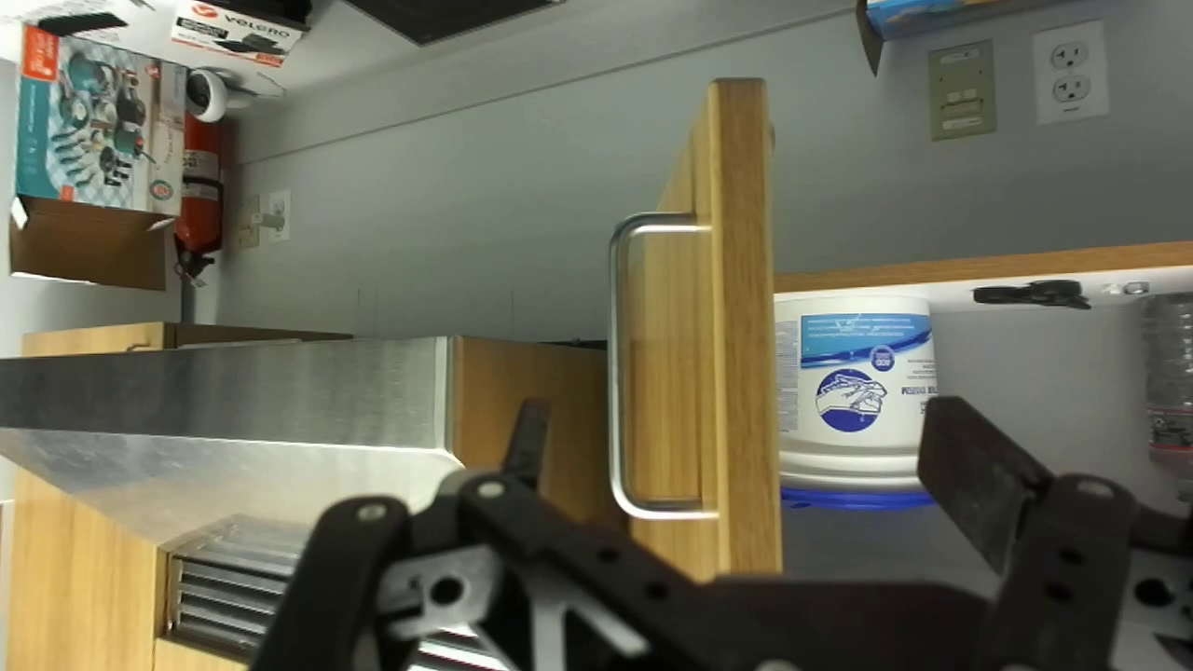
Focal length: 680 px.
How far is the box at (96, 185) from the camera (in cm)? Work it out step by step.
Real size ≈ 42.6 cm
Edges: (90, 282), (106, 45)
Apparent size = √((106 − 90)² + (282 − 45)²) = 238 px
Depth = focal length × real size / apparent size = 680 × 42.6 / 238 = 121.7 cm
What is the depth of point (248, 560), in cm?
91.6
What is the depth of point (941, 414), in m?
0.15
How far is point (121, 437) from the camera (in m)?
0.64
